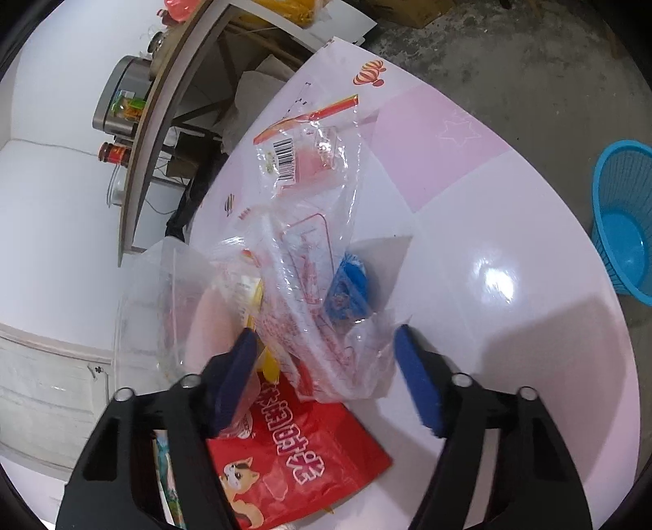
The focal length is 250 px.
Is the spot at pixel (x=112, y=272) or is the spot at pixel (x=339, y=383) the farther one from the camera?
The spot at pixel (x=112, y=272)

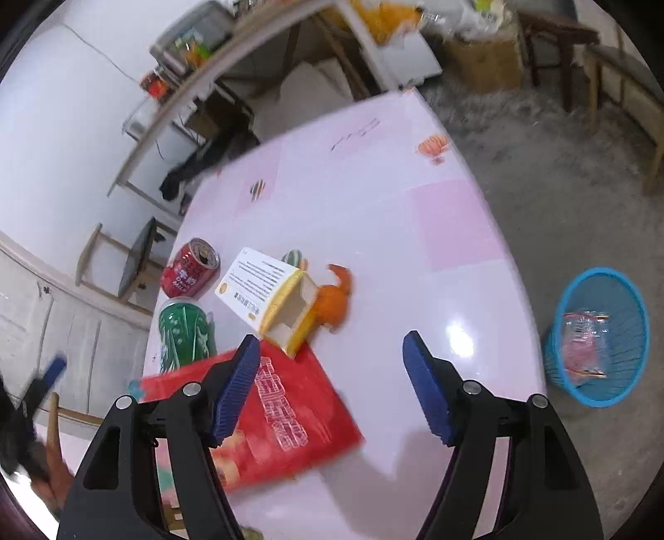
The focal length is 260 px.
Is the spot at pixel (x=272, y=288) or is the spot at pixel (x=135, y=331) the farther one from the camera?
The spot at pixel (x=135, y=331)

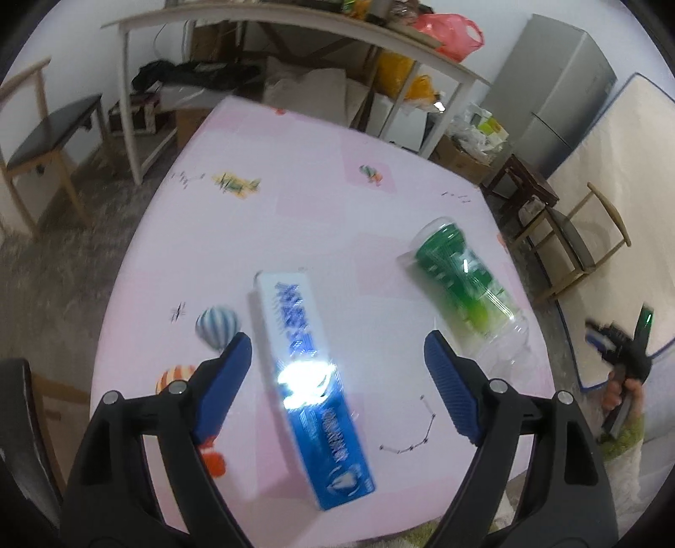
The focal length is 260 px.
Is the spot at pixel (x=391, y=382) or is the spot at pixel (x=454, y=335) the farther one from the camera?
The spot at pixel (x=454, y=335)

